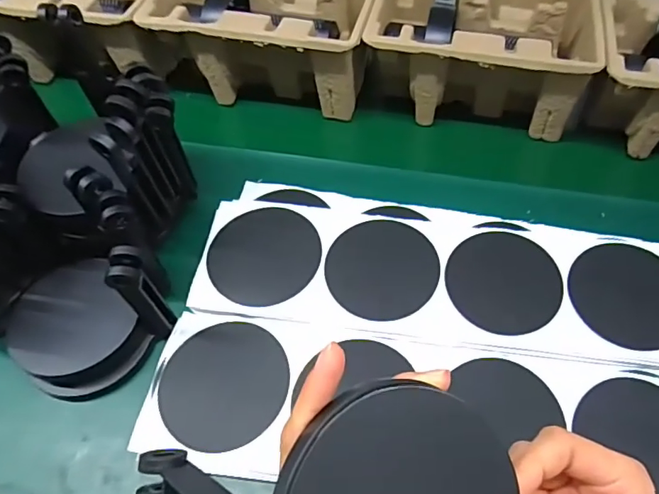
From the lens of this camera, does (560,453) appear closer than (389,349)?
Yes

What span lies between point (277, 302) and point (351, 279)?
0.063 meters

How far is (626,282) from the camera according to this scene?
0.392 metres

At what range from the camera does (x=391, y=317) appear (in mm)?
407

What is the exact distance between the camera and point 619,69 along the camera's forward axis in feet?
1.398

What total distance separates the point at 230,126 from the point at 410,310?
332 mm

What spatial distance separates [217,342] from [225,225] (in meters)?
0.110

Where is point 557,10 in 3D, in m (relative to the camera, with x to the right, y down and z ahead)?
(0.232, -0.241, 0.490)

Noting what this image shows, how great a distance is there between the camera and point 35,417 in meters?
0.413

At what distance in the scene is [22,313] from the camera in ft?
1.413

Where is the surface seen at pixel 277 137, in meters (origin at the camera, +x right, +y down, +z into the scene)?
(-0.060, -0.130, 0.606)

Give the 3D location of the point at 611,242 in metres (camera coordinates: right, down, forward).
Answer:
(0.248, -0.004, 0.424)

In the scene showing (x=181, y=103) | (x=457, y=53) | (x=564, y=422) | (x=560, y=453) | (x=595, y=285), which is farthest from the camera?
(x=181, y=103)

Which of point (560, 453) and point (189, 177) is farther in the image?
point (189, 177)

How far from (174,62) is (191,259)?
1.007ft

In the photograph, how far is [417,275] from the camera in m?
0.420

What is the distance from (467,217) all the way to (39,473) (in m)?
0.391

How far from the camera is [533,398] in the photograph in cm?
36.4

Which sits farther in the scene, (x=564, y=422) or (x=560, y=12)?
(x=560, y=12)

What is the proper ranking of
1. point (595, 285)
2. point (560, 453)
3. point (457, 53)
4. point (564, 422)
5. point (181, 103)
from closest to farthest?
point (560, 453) → point (564, 422) → point (595, 285) → point (457, 53) → point (181, 103)

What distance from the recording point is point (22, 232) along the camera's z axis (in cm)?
41.8

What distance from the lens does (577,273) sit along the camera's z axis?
403 mm

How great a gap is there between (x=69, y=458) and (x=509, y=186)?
43.0cm
